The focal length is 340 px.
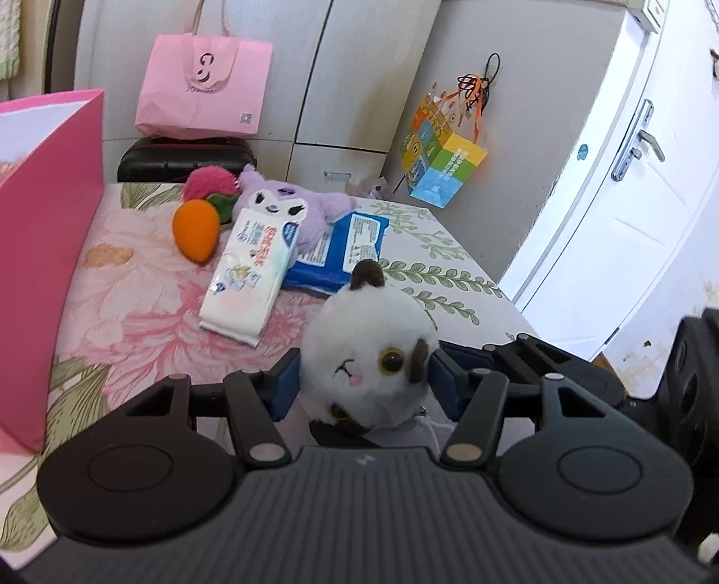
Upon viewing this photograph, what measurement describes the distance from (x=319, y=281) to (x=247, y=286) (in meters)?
0.07

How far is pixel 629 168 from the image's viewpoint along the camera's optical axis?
56.4 cm

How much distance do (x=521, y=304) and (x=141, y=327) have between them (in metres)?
0.81

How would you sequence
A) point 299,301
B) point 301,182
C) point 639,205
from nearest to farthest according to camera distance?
point 299,301
point 639,205
point 301,182

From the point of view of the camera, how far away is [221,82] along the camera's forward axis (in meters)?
0.64

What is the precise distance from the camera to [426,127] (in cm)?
77.8

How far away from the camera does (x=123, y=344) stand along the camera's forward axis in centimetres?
16.3

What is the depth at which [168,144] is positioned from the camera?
2.178ft

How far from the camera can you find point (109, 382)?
141 millimetres

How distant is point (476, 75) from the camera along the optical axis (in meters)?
0.73

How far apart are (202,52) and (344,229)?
68.2cm

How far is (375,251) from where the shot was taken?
28.6 centimetres

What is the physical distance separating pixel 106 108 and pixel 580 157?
113.5cm

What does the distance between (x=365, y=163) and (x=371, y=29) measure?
0.46m

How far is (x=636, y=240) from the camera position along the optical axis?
752 millimetres

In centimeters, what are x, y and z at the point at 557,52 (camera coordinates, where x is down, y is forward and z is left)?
(-47.3, 49.6, -41.0)

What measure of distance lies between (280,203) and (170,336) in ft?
0.41

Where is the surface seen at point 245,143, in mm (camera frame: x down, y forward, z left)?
(-356, 811, 314)

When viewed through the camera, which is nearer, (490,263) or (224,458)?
(224,458)

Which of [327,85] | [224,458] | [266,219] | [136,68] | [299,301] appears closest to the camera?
[224,458]

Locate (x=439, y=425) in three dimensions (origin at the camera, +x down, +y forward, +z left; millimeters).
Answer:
(91, 188, -47)

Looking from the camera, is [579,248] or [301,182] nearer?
[579,248]

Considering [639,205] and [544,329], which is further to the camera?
[544,329]
